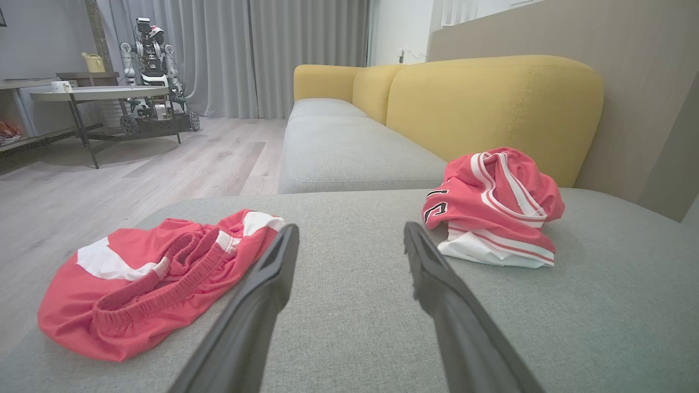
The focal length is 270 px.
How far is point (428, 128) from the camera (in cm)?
112.8
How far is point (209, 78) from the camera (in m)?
3.359
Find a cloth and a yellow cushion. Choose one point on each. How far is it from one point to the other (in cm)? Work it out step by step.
Cloth: pixel (496, 200), depth ≈ 36.4 cm
Yellow cushion: pixel (472, 105), depth ≈ 83.8 cm
Gap in the image plane ≈ 36.6 cm
Depth gap = 83.8 - 36.4 = 47.4 cm
Total distance = sqrt(gap in the image plane^2 + depth gap^2) = sqrt(36.6^2 + 47.4^2) = 59.9 cm
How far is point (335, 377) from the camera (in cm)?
21.9
